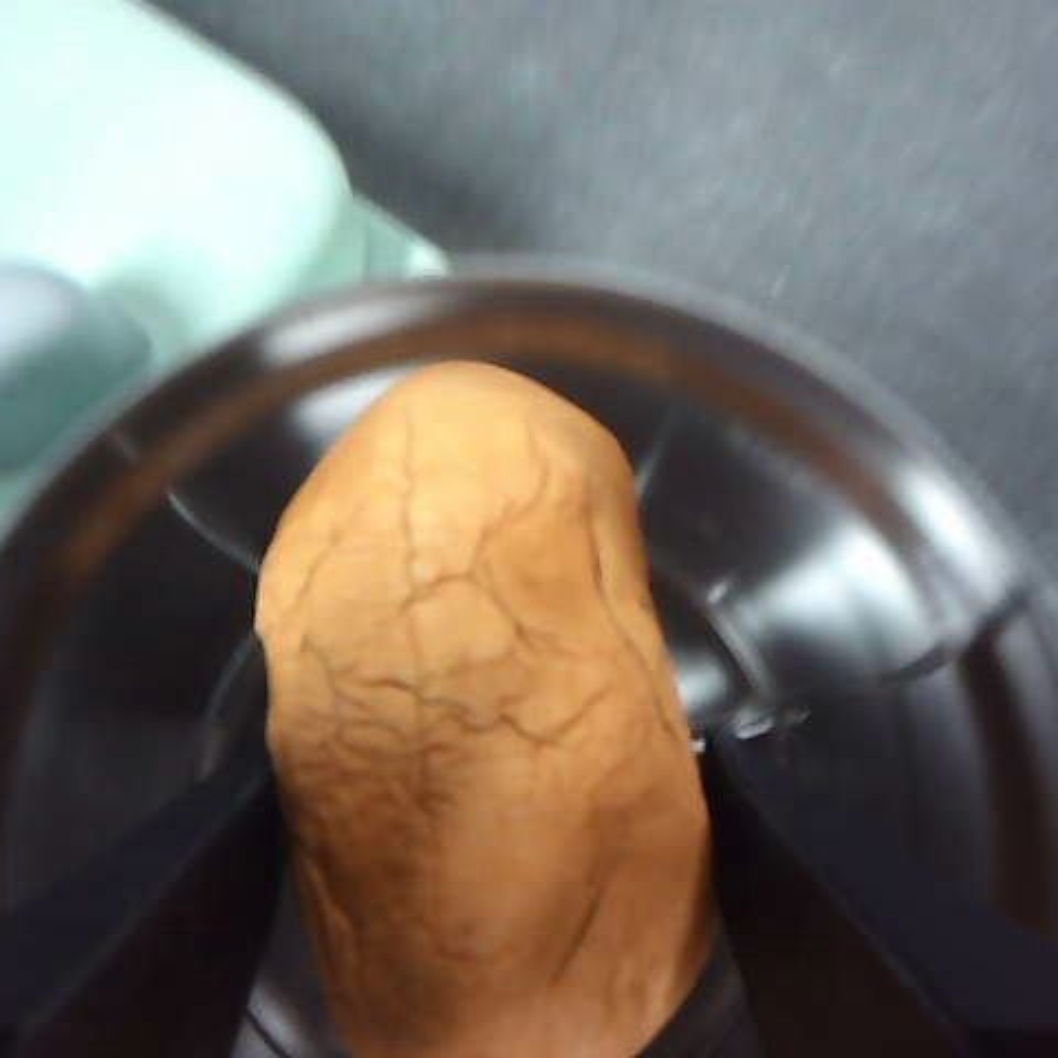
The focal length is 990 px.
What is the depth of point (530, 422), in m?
0.117
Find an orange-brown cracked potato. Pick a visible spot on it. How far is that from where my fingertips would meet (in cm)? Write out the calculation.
Where the fingertips would meet: pixel (501, 764), depth ≈ 12.3 cm
Orange-brown cracked potato: pixel (472, 706), depth ≈ 10.7 cm
Ahead = object depth - fingertip depth = 10.7 - 12.3 = -1.6 cm
Right of the fingertips ≈ -0.3 cm
Down from the fingertips ≈ -1.0 cm
Distance = √(ahead² + right² + down²) = √((-1.6)² + (-0.3)² + (-1.0)²) = 1.9 cm
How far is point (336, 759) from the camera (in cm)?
10.7
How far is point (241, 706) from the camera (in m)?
0.168
